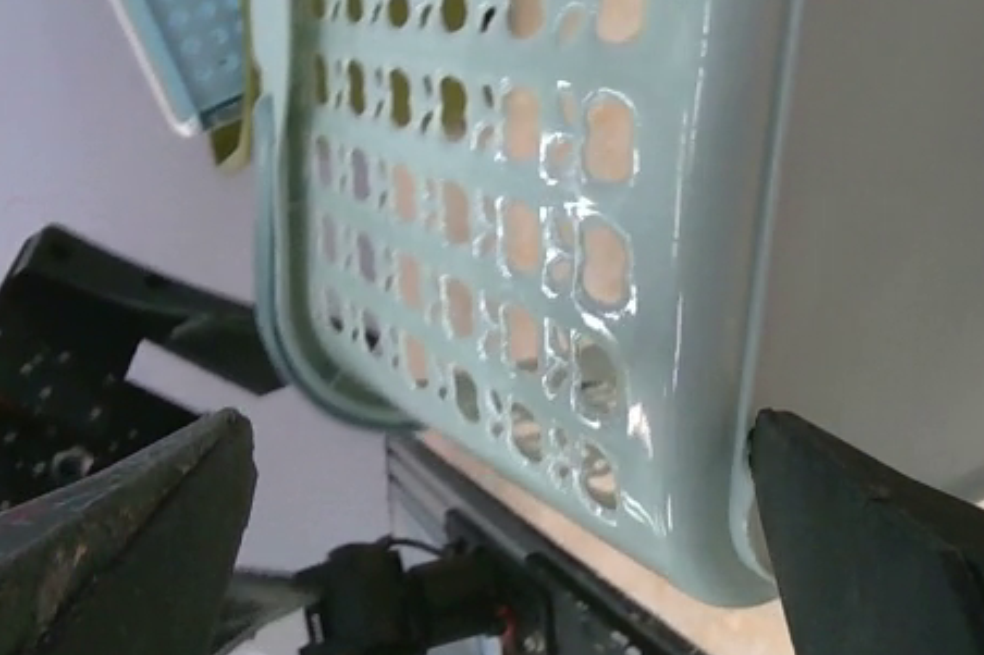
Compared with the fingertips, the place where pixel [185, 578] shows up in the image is lower.
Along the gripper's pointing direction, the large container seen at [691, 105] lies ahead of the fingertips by 23 mm.
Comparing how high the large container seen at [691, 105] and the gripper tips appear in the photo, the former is higher.
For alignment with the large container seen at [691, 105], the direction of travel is right.
